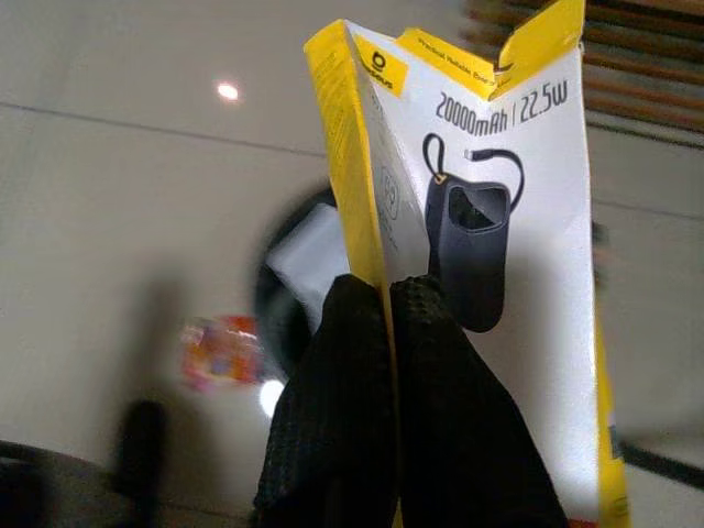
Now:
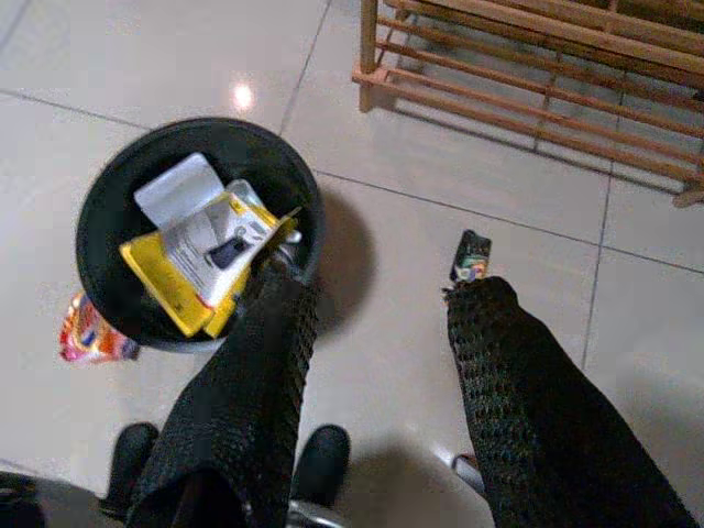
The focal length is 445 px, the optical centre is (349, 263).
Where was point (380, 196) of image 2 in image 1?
hidden
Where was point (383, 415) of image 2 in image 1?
hidden
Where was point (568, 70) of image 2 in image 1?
[647, 44]
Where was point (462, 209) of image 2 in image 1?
hidden
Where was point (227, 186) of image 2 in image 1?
hidden
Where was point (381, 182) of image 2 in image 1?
hidden
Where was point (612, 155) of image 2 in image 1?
out of view
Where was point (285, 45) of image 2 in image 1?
hidden
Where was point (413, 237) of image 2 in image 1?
hidden
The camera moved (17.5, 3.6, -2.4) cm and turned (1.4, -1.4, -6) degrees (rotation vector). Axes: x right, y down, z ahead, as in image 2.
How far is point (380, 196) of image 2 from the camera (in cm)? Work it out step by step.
In image 1: hidden, so can't triangulate
Depth by eye ≈ 72.2 cm
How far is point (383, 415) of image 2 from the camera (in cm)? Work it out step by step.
In image 1: hidden, so can't triangulate
Depth by eye ≈ 64.3 cm
